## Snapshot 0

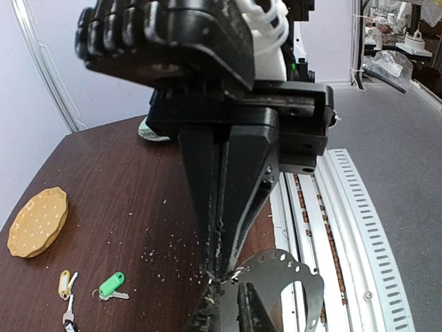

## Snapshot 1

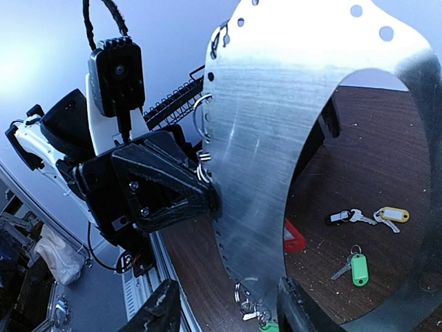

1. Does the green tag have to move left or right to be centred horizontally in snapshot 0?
Right
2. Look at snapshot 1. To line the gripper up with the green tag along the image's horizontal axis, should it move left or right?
Right
